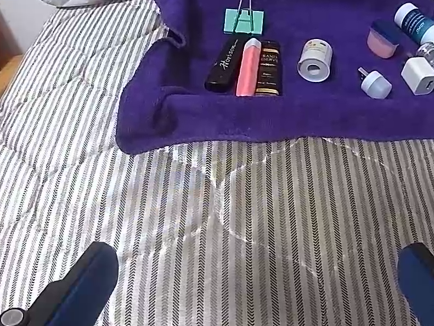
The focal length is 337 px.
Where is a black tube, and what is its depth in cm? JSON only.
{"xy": [221, 64], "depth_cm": 30.5}
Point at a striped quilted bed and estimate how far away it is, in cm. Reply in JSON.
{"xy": [263, 207], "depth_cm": 24.3}
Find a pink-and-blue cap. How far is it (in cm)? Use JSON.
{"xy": [387, 33], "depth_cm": 31.8}
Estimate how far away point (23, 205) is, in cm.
22.7
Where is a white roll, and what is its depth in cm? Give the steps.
Position in the image: (315, 60)
Opposite edges: (312, 82), (317, 39)
Apparent span = √((317 - 312)² + (82 - 39)²) = 43 px
Physical span ≈ 4.1 cm
Distance from the camera = focal length · physical span / apparent span = 337 · 4.1 / 43 = 32.1 cm
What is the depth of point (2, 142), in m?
0.26
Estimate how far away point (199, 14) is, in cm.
35.8
